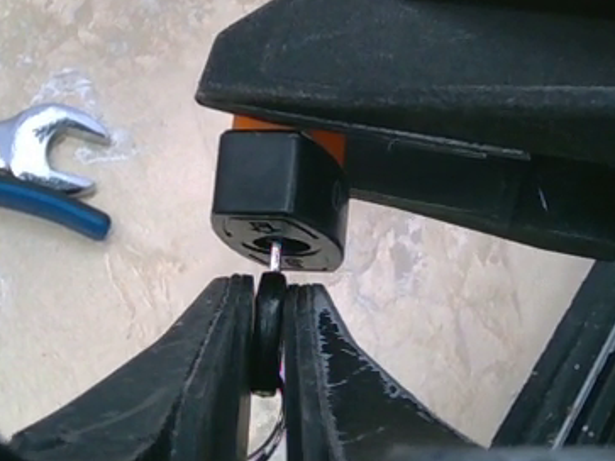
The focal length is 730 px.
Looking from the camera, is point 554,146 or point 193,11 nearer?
point 554,146

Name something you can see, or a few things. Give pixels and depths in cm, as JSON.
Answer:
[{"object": "key", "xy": [270, 327], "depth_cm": 13.8}]

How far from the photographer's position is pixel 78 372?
317 mm

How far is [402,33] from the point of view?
0.120 meters

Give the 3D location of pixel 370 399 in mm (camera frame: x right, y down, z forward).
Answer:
(7, 19, 87)

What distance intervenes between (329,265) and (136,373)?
6.2 cm

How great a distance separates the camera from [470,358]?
15.70 inches

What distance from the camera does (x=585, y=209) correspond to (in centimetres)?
16.0

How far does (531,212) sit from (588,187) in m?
0.014

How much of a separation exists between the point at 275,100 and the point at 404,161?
0.168 feet

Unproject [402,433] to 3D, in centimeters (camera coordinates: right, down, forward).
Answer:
(1.0, 2.0, 7.6)

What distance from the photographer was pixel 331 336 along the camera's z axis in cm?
11.0

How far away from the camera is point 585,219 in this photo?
160 millimetres

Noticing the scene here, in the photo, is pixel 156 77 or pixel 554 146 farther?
pixel 156 77

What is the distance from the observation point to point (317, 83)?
0.122m

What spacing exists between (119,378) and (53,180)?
26.1 centimetres

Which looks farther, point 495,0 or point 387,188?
point 387,188

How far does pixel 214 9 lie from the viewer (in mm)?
420
